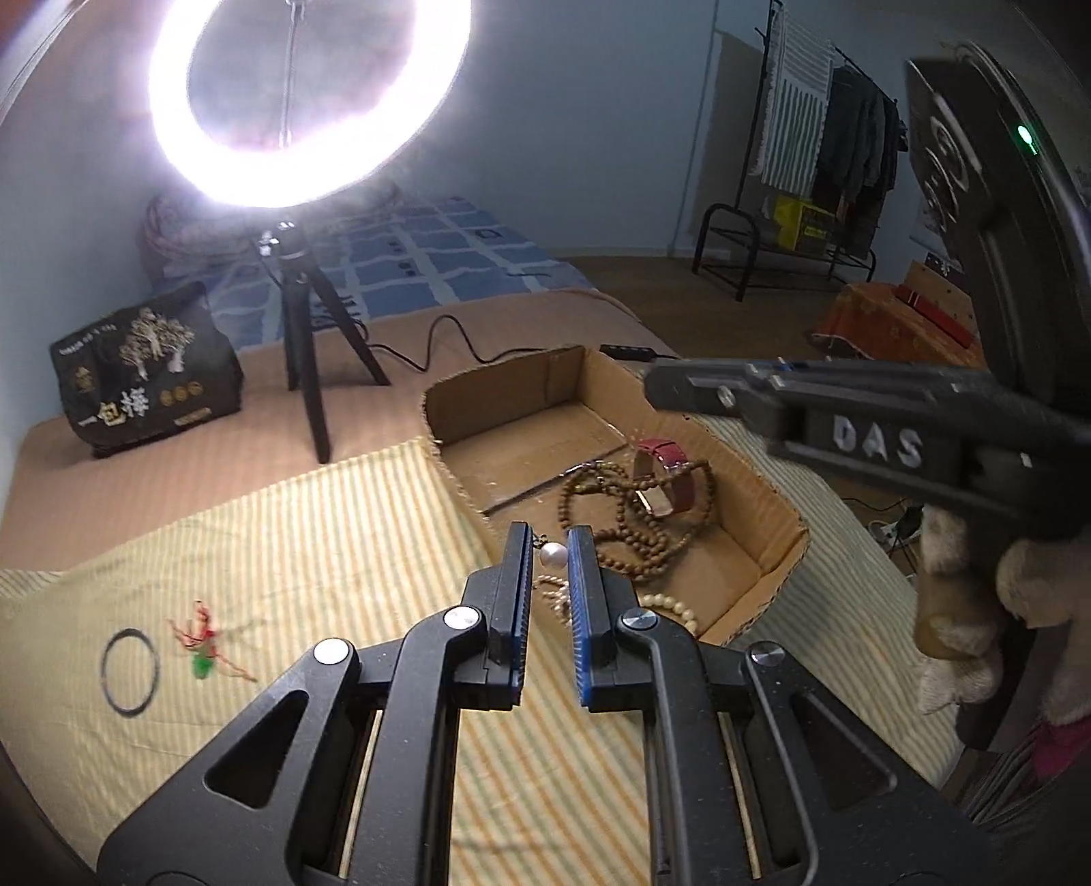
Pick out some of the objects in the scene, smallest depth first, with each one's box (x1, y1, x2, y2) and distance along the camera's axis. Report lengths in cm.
1. brown bead necklace: [558, 459, 715, 584]; 27.1 cm
2. red strap watch: [633, 438, 696, 517]; 28.3 cm
3. black tripod: [260, 221, 391, 464]; 28.3 cm
4. cardboard box: [423, 347, 809, 643]; 36.1 cm
5. cardboard box: [774, 194, 835, 256]; 162.8 cm

